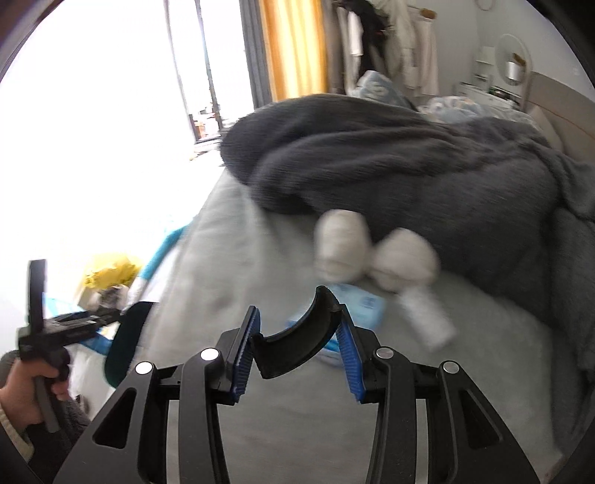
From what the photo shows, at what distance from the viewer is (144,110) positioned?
1157mm

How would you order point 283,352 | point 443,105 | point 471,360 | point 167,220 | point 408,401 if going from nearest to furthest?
point 408,401, point 283,352, point 471,360, point 443,105, point 167,220

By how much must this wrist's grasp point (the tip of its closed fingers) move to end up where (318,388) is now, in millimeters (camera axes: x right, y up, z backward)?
(15, -69, -24)

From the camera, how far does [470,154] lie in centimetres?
20.5

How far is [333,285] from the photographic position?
0.737 feet

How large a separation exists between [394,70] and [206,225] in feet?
6.49

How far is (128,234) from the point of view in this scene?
3.667ft

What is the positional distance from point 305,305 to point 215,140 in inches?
89.59

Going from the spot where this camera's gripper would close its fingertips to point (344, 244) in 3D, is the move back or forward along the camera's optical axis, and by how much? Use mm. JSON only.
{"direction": "forward", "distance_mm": 67}

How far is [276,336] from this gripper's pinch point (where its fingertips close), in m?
0.02

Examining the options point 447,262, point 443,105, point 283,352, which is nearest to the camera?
point 283,352

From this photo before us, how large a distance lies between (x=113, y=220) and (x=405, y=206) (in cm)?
140.9

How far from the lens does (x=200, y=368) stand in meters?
0.07

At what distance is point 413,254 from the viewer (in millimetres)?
190

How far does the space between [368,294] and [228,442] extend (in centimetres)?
17.5

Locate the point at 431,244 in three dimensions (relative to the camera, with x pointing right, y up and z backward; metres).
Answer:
(0.130, 0.006, -0.195)

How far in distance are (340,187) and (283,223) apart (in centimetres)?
10.9

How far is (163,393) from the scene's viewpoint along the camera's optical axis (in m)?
0.06

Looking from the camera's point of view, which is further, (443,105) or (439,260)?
(443,105)

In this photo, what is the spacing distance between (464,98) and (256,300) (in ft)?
3.04

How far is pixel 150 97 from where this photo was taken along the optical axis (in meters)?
1.19

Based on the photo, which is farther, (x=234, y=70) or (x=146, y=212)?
(x=234, y=70)

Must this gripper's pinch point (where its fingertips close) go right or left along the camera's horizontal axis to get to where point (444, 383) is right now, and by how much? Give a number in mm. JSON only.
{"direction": "right", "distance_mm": 50}

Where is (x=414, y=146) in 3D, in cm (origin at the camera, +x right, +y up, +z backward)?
(13.5, 12.0, -22.1)

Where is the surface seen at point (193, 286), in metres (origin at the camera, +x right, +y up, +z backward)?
(-0.117, -0.040, -0.238)

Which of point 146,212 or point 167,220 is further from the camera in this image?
point 146,212

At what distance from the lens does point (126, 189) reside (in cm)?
109.9
